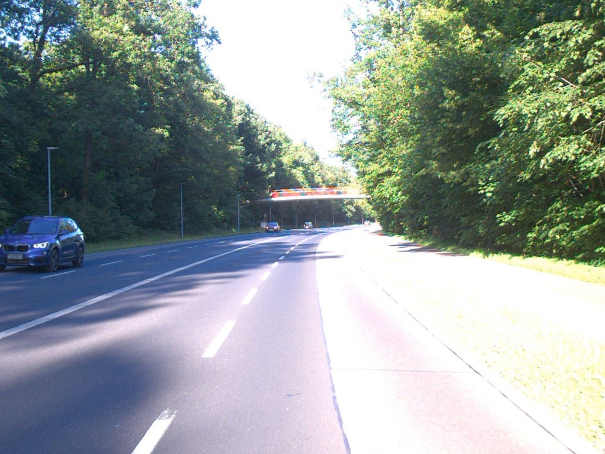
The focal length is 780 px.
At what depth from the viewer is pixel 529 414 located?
252 inches

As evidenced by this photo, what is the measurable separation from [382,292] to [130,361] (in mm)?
9376

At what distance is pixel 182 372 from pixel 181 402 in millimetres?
1287

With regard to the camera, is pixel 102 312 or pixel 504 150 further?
pixel 504 150

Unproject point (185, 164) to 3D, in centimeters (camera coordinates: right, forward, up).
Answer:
(-1172, 7802, 594)

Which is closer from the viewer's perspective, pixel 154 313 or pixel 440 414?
pixel 440 414

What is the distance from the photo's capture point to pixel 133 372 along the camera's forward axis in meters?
7.94

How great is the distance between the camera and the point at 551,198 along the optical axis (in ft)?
88.1

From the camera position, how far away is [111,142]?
47710mm

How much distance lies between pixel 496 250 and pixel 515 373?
23324mm

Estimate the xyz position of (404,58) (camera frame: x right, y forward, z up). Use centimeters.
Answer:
(462, 3508, 728)

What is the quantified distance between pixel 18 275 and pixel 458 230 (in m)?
26.7

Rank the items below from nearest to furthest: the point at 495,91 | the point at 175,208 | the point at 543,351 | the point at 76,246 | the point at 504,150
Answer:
the point at 543,351 → the point at 504,150 → the point at 76,246 → the point at 495,91 → the point at 175,208

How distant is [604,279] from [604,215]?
12.4 feet

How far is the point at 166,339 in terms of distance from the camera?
1020 cm

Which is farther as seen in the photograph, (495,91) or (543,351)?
(495,91)

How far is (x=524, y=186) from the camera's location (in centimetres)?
2597

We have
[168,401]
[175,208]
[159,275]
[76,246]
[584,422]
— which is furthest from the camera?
[175,208]

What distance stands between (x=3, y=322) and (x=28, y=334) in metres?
1.37

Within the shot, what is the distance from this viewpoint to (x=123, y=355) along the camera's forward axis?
8999 millimetres

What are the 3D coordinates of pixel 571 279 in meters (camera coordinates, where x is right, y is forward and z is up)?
(6.64, 19.15, -1.23)

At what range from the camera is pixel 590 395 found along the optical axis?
6.91 m

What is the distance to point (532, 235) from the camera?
2551 cm
